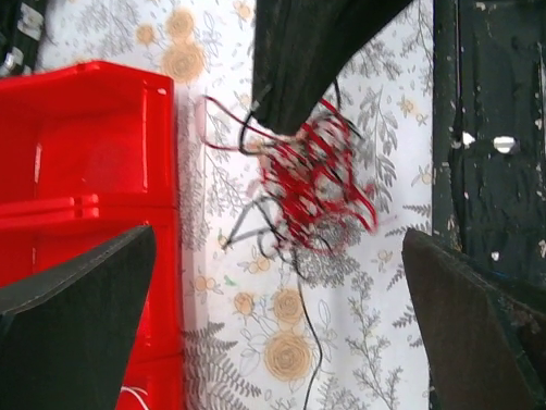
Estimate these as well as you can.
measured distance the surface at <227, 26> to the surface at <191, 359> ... 31.1 cm
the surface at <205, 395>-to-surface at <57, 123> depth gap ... 6.5 cm
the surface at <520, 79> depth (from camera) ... 34.0 cm
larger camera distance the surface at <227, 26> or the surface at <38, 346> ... The surface at <227, 26>
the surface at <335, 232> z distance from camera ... 36.3 cm
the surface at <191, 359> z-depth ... 38.1 cm
